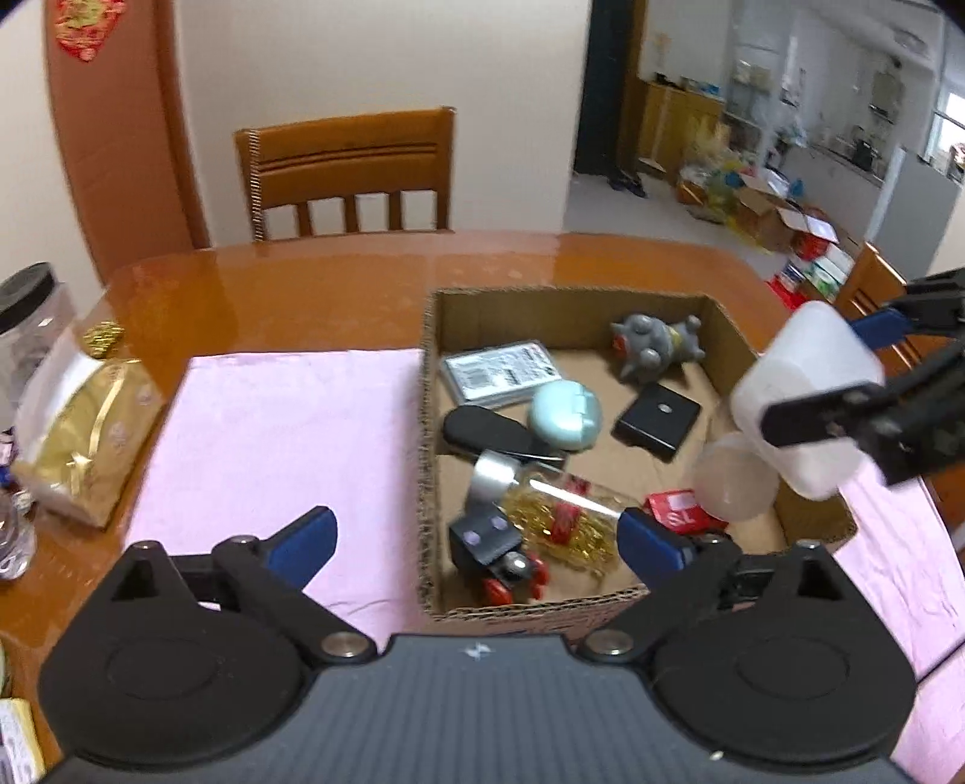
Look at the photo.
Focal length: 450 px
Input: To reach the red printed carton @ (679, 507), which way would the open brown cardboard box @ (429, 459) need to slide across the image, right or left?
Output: right
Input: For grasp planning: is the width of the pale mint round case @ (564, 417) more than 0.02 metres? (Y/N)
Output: Y
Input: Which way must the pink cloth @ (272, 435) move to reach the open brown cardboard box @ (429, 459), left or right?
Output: right
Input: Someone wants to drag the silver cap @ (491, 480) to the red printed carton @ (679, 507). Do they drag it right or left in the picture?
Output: right
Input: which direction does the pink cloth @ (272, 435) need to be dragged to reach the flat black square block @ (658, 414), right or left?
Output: right
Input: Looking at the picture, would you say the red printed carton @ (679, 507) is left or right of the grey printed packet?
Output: right
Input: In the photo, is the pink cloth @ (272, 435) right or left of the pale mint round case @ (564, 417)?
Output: left
